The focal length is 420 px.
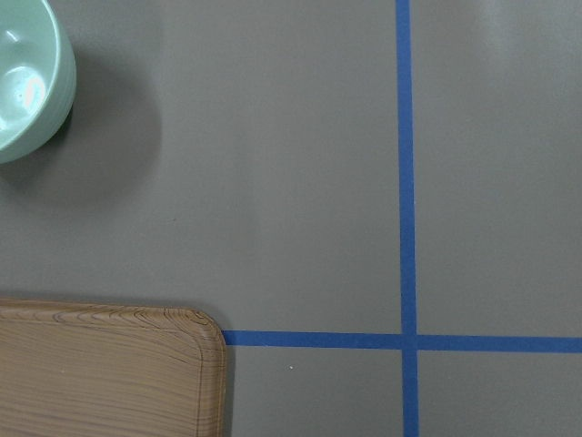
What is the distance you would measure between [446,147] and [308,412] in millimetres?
202

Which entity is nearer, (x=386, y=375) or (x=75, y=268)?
(x=386, y=375)

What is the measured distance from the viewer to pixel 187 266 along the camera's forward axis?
29.7 centimetres

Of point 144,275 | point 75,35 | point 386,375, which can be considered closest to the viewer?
point 386,375

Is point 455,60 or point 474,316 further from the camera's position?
point 455,60

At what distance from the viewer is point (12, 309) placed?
0.29 metres

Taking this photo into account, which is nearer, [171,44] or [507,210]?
[507,210]

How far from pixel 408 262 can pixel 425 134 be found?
0.295ft

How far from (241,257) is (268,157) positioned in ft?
0.24

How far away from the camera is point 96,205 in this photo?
1.011 feet

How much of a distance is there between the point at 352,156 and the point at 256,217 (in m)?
0.08

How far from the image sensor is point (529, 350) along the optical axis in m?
0.27

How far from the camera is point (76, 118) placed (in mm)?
317

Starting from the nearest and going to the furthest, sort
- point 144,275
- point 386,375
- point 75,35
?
point 386,375 → point 144,275 → point 75,35

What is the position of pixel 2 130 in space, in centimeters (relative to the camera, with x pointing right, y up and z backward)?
(-21.6, 6.7, -31.4)

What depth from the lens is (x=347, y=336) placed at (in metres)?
0.28

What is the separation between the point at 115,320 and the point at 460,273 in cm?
23.4

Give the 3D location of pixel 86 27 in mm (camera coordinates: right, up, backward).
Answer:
(-158, 149, -326)

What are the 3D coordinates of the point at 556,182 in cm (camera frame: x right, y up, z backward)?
(17.8, 2.6, -28.3)

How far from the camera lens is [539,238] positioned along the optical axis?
0.28 m

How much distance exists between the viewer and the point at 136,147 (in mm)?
311

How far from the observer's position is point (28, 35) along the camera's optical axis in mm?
306

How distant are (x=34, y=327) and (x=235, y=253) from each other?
147 millimetres
